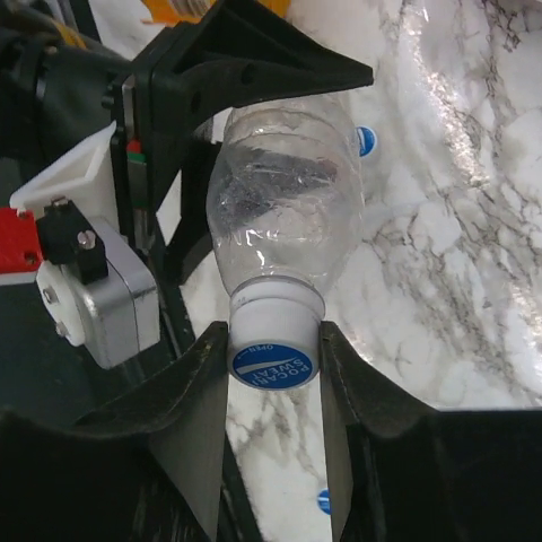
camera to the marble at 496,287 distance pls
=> 0.352 m
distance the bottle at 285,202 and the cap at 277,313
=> 0.049 m
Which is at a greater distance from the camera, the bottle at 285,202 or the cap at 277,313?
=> The bottle
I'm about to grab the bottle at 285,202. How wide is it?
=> 0.059 m
